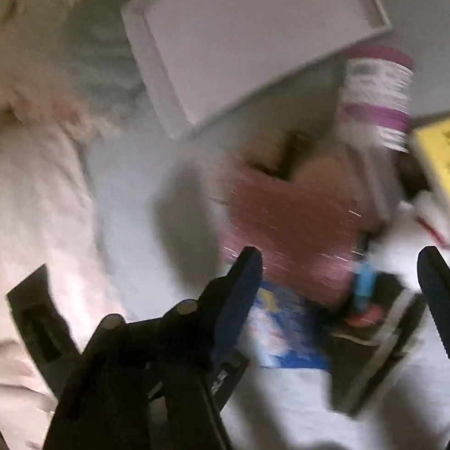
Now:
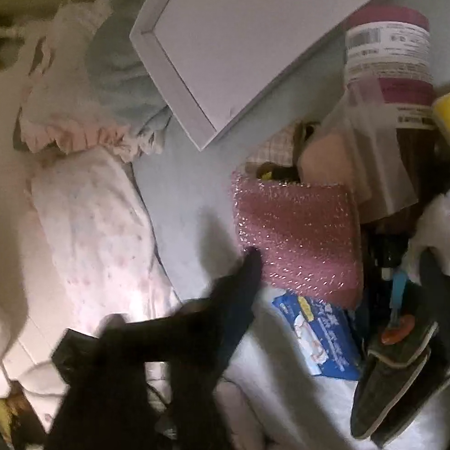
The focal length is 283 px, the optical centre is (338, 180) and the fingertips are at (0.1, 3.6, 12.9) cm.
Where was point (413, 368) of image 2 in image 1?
[385, 346]
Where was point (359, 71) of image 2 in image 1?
[357, 97]
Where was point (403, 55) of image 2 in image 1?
[394, 90]
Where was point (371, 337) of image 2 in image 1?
[335, 323]
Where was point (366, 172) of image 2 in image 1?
[356, 182]
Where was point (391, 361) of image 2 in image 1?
[363, 340]
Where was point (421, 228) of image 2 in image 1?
[390, 229]
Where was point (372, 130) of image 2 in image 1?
[363, 146]
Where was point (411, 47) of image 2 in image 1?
[400, 84]
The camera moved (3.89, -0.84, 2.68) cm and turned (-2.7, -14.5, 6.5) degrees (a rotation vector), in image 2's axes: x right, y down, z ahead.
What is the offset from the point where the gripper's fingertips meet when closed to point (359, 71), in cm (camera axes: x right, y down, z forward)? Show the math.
Match in image 1: (357, 97)
Lens distortion: small
Corrected for the turn = (357, 97) rotated by (2.7, 14.5, -6.5) degrees = (421, 72)
Shift in x = 421 − 359 = 62 px
Pixels from centre = 421 − 338 = 83 px
Depth = (focal length × move right − pixels from centre × move ahead) / shift = (283 × 3.89 − 83 × 2.68) / 62 = (1100.87 − 222.44) / 62 = 878.43 / 62 = 14.2 cm
Right of the camera ≈ 1.1 cm
Down from the camera ≈ -5.8 cm
Offset = (right, down, depth) − fingertips = (1.1, -5.8, 14.2) − (0.1, 3.6, 12.9) = (1.0, -9.4, 1.3) cm
Is that point where the fingertips would close? no
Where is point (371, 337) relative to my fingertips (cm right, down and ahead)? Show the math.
Match in image 1: (335, 323)
Lens distortion: noticeable, but triangulation still works here
Corrected for the turn = (335, 323) rotated by (2.7, 14.5, -6.5) degrees = (423, 307)
Shift in x = 423 − 371 = 52 px
Pixels from centre = 423 − 338 = 85 px
Depth = (focal length × move right − pixels from centre × move ahead) / shift = (283 × 3.89 − 85 × 2.68) / 52 = (1100.87 − 227.8) / 52 = 873.07 / 52 = 16.8 cm
Right of the camera ≈ 2.2 cm
Down from the camera ≈ 10.6 cm
Offset = (right, down, depth) − fingertips = (2.2, 10.6, 16.8) − (0.1, 3.6, 12.9) = (2.1, 7.0, 3.9) cm
Is that point where the fingertips would close? no
